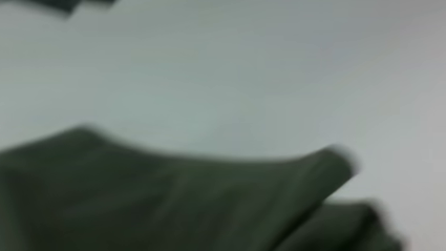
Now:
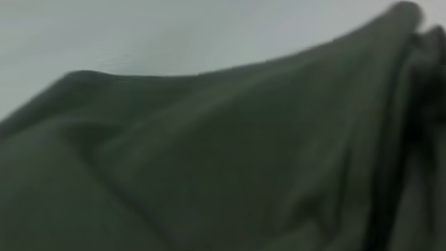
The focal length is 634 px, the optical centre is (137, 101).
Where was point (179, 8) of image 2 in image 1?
[223, 91]
